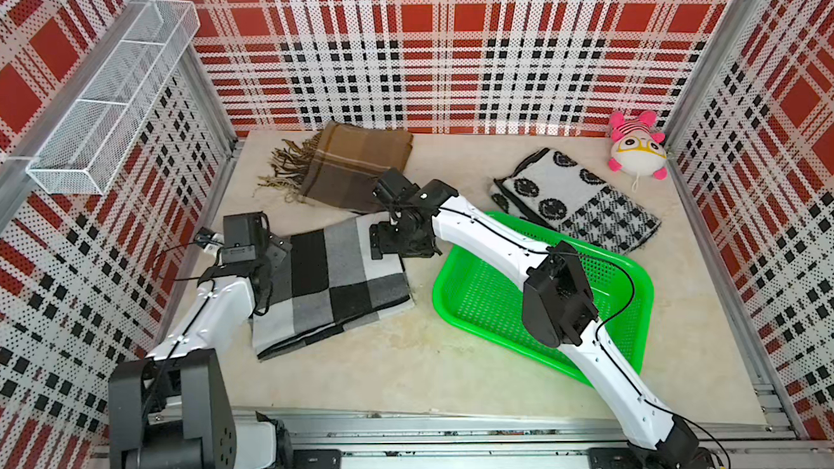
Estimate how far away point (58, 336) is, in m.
0.705
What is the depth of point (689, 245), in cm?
103.6
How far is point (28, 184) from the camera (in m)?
0.622
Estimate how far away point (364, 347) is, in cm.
88.9
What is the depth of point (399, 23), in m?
1.027
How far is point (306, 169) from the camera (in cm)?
114.2
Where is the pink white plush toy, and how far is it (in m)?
(638, 149), 1.110 m
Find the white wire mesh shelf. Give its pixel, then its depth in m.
(94, 139), 0.721 m
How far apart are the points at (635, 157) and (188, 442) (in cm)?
104.5
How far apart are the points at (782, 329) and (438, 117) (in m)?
0.878
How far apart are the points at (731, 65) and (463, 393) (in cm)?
90.4
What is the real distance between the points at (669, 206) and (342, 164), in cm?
78.9
